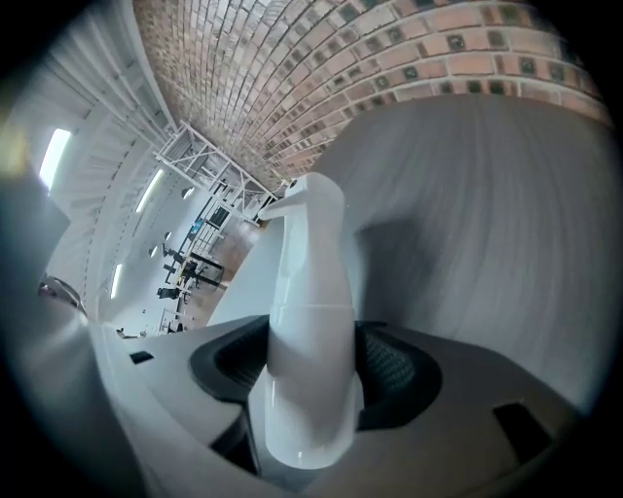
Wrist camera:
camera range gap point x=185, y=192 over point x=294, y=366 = 3.3 m
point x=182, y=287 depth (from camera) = 3.4 m
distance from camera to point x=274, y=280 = 0.2 m
